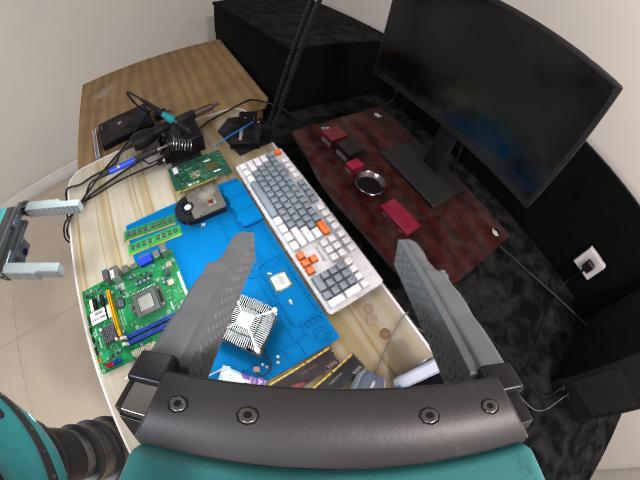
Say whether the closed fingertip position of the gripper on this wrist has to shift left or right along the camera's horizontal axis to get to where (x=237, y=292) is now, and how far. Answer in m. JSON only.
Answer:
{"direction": "left", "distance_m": 0.041}

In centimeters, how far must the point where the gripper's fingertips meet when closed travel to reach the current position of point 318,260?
42.6

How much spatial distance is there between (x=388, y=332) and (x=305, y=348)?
0.164 m

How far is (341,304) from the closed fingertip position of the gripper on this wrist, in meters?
0.405

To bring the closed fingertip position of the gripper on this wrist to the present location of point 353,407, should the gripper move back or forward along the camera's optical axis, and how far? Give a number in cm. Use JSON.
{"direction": "back", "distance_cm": 11.4}

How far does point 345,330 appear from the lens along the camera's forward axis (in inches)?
21.39

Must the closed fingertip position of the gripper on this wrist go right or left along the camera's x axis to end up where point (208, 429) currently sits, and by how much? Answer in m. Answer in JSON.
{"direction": "left", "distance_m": 0.025}

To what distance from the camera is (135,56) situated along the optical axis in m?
1.299

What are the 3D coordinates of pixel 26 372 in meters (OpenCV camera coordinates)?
(-1.519, 0.686, 0.888)

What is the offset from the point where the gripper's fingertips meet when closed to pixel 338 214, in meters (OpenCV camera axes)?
(0.046, -0.074, 0.631)

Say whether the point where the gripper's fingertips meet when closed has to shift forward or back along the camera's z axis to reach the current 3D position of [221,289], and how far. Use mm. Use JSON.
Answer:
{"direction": "back", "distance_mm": 58}

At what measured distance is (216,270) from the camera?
12.2 centimetres

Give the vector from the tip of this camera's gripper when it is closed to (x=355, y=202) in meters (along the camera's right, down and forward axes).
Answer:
(0.073, -0.086, 0.464)

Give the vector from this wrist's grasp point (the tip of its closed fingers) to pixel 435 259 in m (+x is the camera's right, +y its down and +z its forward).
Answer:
(0.234, 0.035, 0.413)

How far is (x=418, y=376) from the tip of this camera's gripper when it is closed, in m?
0.378

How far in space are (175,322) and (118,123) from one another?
1.030 m

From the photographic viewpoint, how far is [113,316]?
0.473 meters

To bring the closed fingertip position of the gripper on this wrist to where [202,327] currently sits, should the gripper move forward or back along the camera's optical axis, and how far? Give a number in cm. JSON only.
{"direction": "back", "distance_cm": 7.9}

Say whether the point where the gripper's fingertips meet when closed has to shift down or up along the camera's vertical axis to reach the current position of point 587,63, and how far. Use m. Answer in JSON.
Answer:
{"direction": "up", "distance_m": 0.273}

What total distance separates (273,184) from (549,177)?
0.582 m
